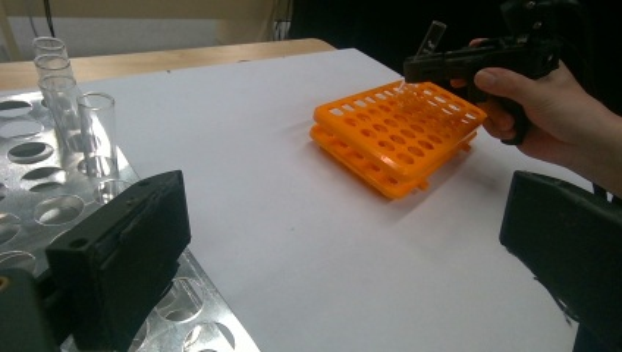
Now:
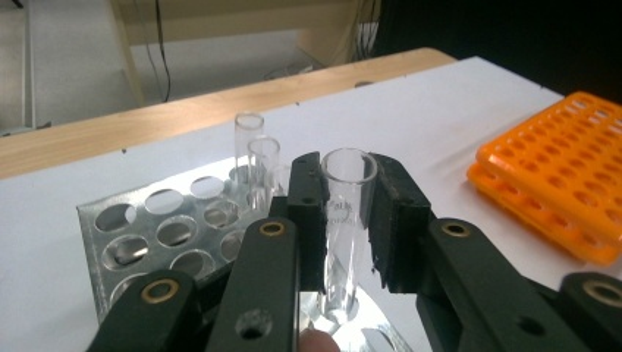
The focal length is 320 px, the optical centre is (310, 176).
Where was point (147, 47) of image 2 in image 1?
[30, 19]
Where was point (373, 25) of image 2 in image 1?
[287, 24]
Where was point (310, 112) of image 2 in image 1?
[179, 79]
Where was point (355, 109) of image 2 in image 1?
[226, 79]
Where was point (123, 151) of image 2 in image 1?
out of view
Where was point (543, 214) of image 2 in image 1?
[363, 163]
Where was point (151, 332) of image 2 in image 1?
on the gripper
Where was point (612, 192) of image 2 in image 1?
[409, 143]
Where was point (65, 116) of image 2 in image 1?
out of view
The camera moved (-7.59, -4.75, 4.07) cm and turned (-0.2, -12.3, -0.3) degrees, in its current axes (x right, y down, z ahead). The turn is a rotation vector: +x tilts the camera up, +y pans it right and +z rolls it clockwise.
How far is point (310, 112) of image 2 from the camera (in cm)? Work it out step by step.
Match in image 1: (179, 79)
Lens distortion: small
With the camera's turn undone = (179, 79) rotated by (0.2, 12.3, 0.3) degrees = (254, 83)
Disparity in x = 254 − 310 = -56 px
Pixels from centre = 254 − 310 = -56 px
Depth = (focal length × move right − pixels from centre × move ahead) / disparity = (320 × (-7.59) − (-56) × 4.07) / (-56) = (-2428.8 − (-227.92)) / (-56) = -2200.88 / (-56) = 39.3 cm
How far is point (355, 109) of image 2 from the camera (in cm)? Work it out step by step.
Match in image 1: (226, 79)
Lens distortion: small
With the camera's turn undone = (226, 79) rotated by (0.2, 12.3, 0.3) degrees = (297, 81)
Disparity in x = 297 − 355 = -58 px
Pixels from centre = 297 − 310 = -13 px
Depth = (focal length × move right − pixels from centre × move ahead) / disparity = (320 × (-7.59) − (-13) × 4.07) / (-58) = (-2428.8 − (-52.91)) / (-58) = -2375.89 / (-58) = 41.0 cm
